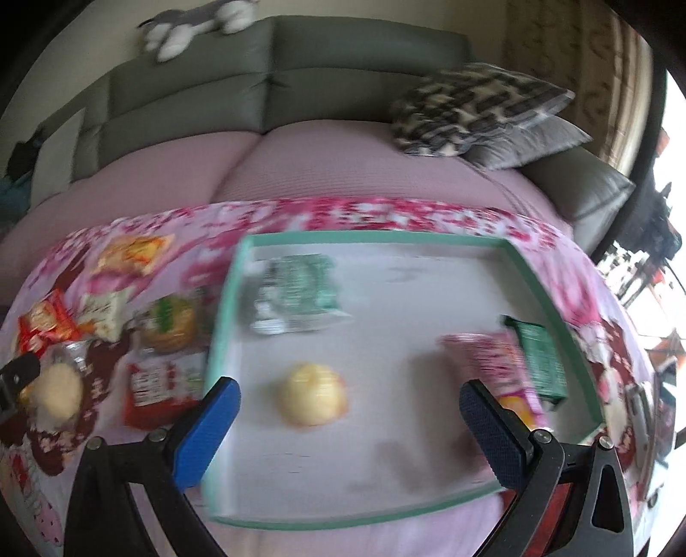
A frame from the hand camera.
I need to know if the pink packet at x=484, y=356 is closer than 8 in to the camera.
yes
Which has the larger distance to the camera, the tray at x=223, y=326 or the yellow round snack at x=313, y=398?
The tray is the more distant one.
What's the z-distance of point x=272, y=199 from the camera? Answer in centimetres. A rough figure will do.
Estimated at 35 cm.
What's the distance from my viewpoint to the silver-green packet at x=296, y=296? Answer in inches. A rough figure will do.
Around 8 in.
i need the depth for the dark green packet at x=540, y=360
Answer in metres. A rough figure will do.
That's 0.16 m.
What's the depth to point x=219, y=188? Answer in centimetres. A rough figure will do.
Depth: 45 cm.
